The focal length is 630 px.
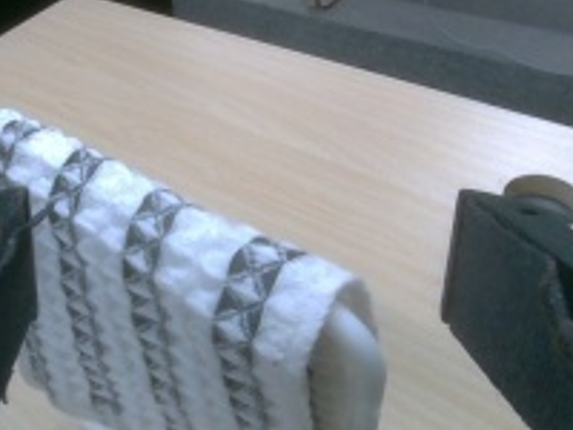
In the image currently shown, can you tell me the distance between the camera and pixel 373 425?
17.2 centimetres

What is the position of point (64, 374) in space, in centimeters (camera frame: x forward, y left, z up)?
(23.8, 8.8, -6.3)

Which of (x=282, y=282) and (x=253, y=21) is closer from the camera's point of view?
(x=282, y=282)

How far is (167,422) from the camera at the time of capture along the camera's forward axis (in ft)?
0.754

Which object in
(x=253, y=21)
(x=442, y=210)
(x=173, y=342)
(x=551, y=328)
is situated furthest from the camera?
(x=253, y=21)

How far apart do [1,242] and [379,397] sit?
4.27 inches

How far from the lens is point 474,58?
1.637m

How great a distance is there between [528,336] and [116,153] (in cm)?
43.5

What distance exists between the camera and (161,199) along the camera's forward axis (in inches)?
6.64

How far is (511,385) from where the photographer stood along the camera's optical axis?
9.4 centimetres

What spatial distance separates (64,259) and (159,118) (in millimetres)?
337

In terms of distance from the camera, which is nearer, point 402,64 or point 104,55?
point 104,55

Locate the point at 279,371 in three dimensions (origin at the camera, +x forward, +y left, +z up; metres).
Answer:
(0.150, 0.002, -0.036)

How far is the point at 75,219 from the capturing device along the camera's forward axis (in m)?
0.178

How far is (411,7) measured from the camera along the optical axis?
5.947ft

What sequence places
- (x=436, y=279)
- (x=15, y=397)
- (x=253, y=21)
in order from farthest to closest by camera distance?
(x=253, y=21), (x=436, y=279), (x=15, y=397)

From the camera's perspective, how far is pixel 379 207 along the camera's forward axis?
43.9 cm

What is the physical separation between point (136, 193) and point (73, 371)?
0.328 ft

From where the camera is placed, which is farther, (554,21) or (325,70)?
(554,21)

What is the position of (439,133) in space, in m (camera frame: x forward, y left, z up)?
(0.491, -0.112, 0.062)

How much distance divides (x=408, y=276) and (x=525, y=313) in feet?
1.027

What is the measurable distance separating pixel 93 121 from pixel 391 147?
9.65 inches

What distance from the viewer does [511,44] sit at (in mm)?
1670
